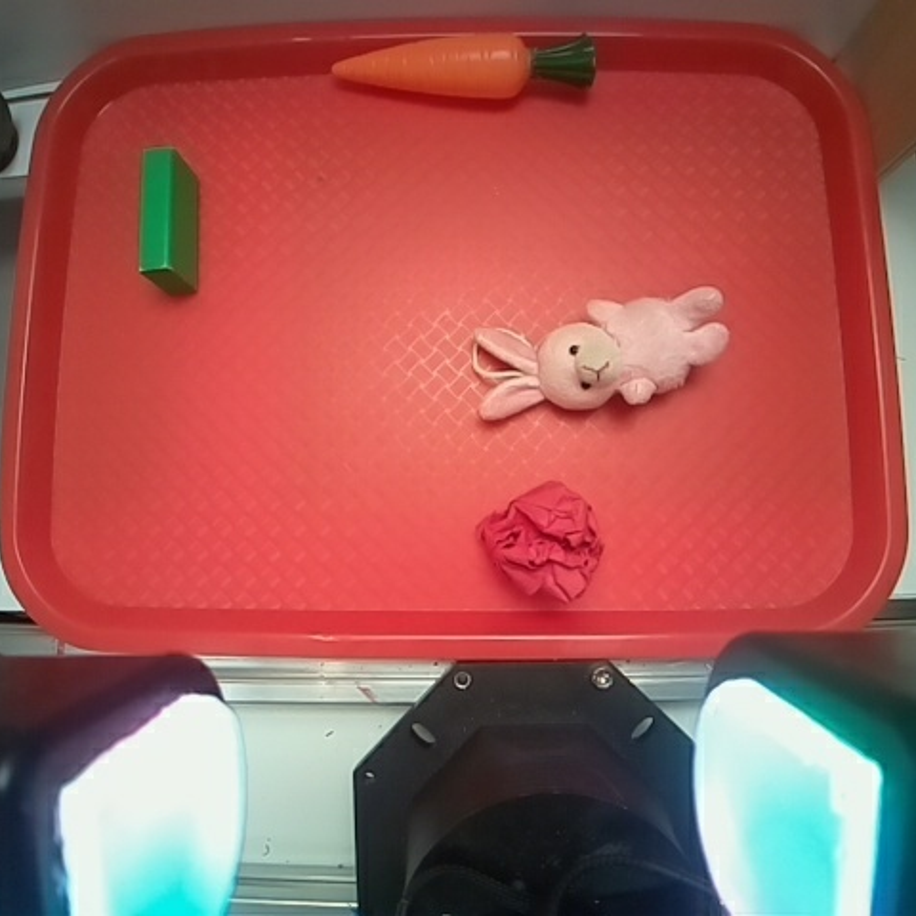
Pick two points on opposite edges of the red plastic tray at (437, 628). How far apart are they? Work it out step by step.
Actual size ≈ 41.1 cm
Edges: (12, 340), (892, 340)
Size in the image = 892 - 12 = 880 px
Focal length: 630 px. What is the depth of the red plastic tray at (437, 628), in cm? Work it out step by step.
Distance = focal length × actual size / size in the image = 630 × 41.1 / 880 = 29.4 cm
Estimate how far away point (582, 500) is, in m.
0.269
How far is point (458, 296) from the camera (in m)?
0.296
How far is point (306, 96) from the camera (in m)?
0.310
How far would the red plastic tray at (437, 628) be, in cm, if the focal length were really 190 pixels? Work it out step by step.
Distance = focal length × actual size / size in the image = 190 × 41.1 / 880 = 8.9 cm
